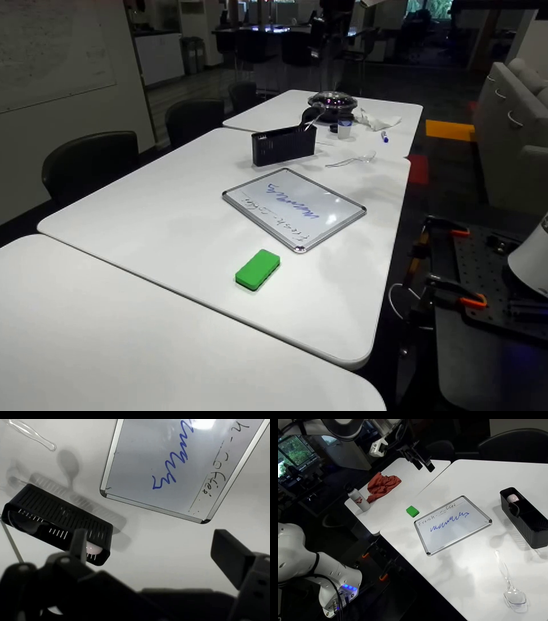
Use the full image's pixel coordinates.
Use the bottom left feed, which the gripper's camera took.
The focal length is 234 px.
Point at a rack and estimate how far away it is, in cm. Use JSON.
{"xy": [58, 509], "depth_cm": 57.0}
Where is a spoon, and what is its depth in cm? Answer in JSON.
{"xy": [26, 522], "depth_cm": 48.0}
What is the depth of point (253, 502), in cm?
54.6
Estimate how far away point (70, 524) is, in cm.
54.6
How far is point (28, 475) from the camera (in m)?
0.59
